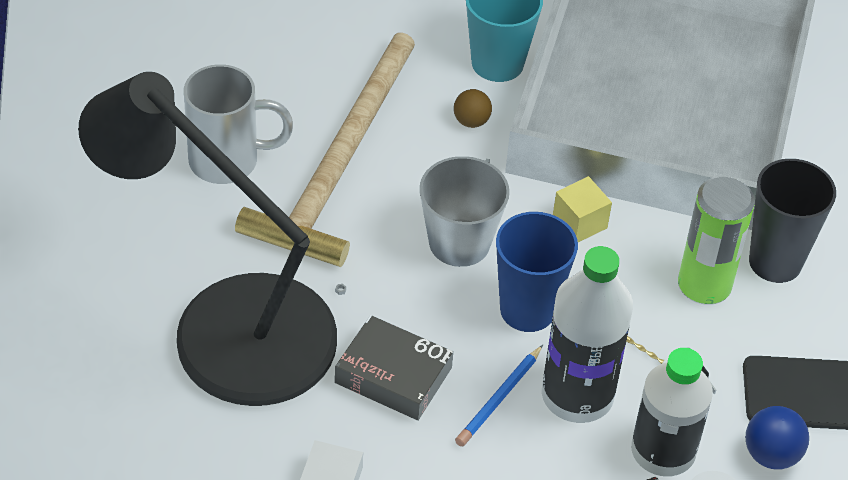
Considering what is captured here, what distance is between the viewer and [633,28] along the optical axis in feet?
7.034

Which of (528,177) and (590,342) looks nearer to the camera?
(590,342)

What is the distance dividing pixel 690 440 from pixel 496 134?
1.447ft

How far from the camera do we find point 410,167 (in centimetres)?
200.5

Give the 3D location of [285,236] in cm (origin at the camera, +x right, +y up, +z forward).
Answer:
(-13.4, 0.3, 191.1)

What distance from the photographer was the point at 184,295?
188.8 centimetres

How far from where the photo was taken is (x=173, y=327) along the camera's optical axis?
1.863 m

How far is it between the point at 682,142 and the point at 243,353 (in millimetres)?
524

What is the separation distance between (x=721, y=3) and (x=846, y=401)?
1.713 ft

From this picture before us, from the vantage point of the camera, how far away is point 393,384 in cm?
179.9

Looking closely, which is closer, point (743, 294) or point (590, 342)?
point (590, 342)

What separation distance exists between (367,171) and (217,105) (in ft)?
0.539

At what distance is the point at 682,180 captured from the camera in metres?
1.945

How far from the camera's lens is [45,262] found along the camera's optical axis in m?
1.906

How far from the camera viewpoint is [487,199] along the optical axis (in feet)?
6.326

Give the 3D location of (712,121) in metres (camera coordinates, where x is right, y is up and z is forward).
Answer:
(0.300, 0.123, 2.061)

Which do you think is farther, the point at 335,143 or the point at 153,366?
the point at 335,143

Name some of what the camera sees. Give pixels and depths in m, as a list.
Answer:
- pencil (497, 398): 1.816 m
